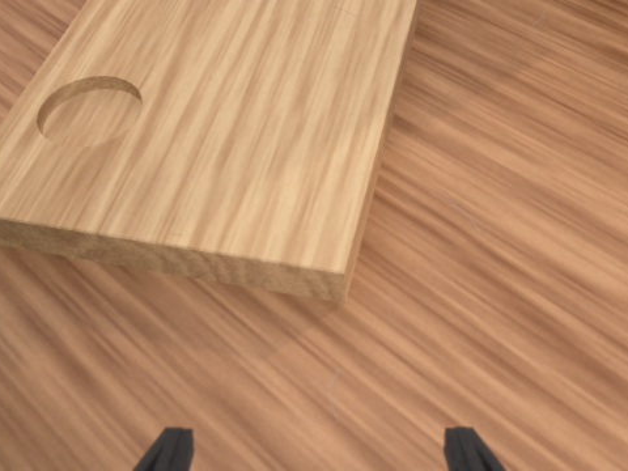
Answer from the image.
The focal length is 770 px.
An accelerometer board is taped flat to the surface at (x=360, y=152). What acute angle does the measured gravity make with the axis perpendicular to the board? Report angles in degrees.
0

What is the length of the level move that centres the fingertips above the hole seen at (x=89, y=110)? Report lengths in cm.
16

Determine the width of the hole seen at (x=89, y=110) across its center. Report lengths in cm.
3

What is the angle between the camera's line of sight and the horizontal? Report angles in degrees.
51

